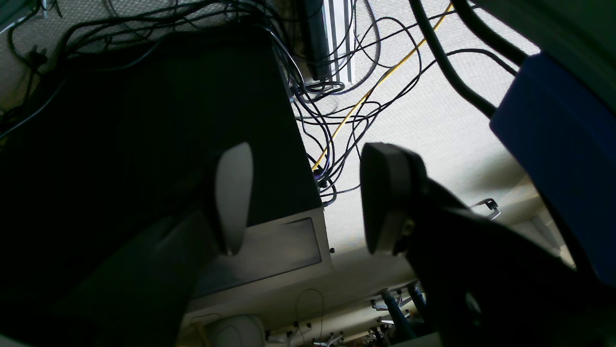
far object pixel 185,31 vs the dark cabinet seen at 145,120 = pixel 185,31
far object the blue chair seen at 563,145 vs pixel 202,56 = pixel 202,56
far object pixel 149,66 vs pixel 319,269 = pixel 149,66
